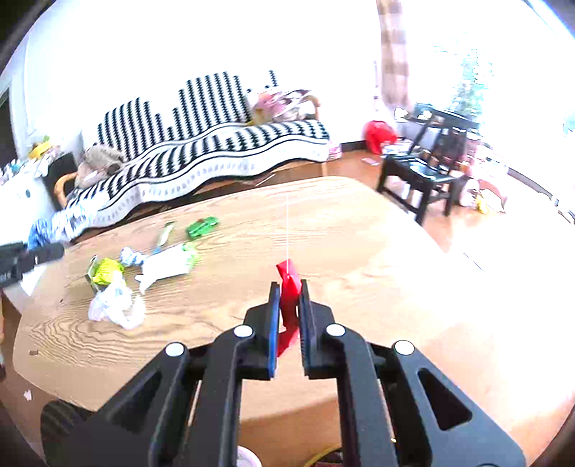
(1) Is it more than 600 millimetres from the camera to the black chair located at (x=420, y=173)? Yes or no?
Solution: Yes.
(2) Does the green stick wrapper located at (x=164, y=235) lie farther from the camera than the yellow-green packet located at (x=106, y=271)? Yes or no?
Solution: Yes.
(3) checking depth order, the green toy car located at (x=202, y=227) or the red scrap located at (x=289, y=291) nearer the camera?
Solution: The red scrap, I think.
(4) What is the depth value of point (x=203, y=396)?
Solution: Around 45 millimetres.
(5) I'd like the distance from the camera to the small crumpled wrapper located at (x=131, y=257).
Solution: I'd say 383 millimetres.
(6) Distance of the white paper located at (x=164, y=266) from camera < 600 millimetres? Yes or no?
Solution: Yes.
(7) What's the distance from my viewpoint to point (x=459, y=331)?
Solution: About 221 millimetres.
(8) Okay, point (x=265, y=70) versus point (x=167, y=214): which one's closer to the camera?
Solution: Point (x=167, y=214) is closest.
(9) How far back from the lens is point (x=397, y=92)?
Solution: Looks like 1775 millimetres.
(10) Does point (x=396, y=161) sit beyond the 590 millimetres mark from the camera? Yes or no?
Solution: Yes.
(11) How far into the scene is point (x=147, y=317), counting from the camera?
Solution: Close to 297 millimetres.
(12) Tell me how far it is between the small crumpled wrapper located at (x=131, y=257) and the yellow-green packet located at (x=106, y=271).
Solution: I get 69 millimetres.
